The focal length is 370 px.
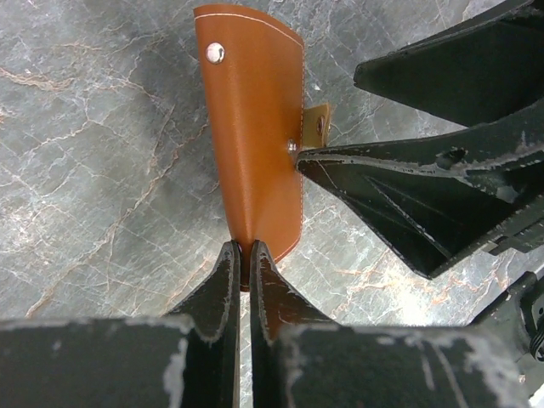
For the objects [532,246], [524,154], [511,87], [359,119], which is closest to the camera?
[524,154]

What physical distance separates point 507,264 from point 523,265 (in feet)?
0.07

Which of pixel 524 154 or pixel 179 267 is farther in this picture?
pixel 179 267

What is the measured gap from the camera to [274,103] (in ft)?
0.48

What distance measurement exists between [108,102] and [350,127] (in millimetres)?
136

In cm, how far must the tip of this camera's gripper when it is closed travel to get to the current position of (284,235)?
2.4

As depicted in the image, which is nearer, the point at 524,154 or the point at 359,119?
the point at 524,154

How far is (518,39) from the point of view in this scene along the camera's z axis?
15.6 cm

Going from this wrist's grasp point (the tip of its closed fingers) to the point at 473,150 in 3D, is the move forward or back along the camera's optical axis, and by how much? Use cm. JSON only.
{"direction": "back", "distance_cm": 3.7}

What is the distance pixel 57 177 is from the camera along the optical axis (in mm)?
161

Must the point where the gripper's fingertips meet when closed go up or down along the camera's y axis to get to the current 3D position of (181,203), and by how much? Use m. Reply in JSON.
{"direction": "up", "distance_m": 0.019}

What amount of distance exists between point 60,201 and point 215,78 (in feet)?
0.31

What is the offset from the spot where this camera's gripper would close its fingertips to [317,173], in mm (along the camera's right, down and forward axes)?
(31, -33, 23)

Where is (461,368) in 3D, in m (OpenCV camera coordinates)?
(0.016, 0.014, 0.032)

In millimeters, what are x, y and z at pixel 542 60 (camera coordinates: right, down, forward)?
(112, -60, 158)

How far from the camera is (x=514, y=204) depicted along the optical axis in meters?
0.11

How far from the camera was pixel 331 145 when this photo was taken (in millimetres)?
220

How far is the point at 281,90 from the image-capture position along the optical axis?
0.15 meters

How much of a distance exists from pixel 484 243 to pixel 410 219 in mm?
29

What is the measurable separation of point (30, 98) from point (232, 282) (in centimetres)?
12.6

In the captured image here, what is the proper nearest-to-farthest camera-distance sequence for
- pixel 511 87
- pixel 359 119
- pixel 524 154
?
pixel 524 154, pixel 511 87, pixel 359 119

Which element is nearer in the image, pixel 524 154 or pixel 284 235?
pixel 524 154

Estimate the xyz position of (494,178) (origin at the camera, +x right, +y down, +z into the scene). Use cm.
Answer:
(6.4, -0.7, 10.9)

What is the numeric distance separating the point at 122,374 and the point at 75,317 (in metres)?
0.17

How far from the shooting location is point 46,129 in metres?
0.16

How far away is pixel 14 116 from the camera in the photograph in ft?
0.49

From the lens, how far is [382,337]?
0.110 ft
